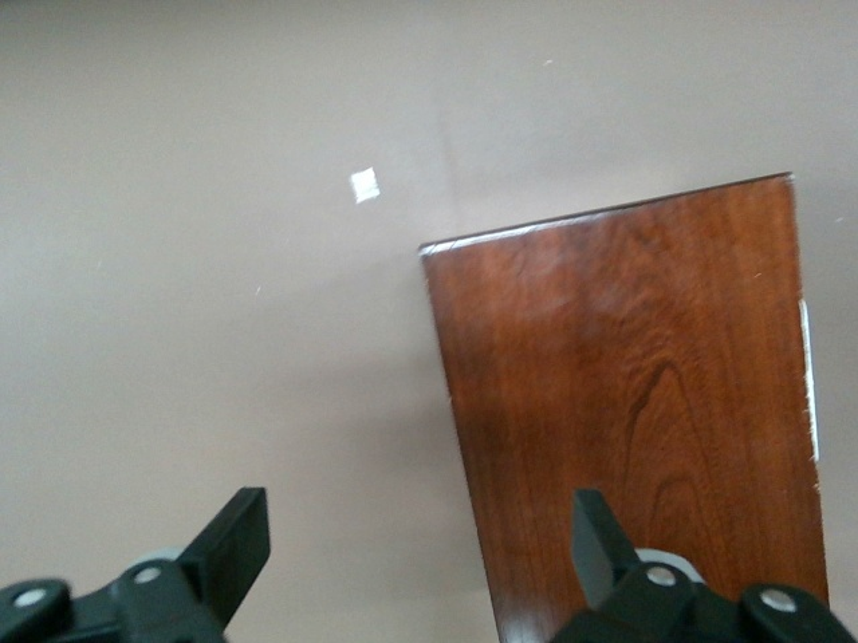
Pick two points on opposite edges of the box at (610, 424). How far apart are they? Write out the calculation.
Physical size ≈ 25.3 cm
Edges: (461, 453), (809, 387)
Size in pixels = √((809 - 461)² + (453 - 387)²) = 354 px
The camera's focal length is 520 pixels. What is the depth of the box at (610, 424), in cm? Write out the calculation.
Depth = focal length · physical size / size in pixels = 520 · 25.3 / 354 = 37.2 cm
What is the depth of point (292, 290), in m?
0.578
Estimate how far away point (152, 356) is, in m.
0.597
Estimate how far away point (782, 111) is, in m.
0.530
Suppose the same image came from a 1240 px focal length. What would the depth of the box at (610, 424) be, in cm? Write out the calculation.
Depth = focal length · physical size / size in pixels = 1240 · 25.3 / 354 = 88.6 cm
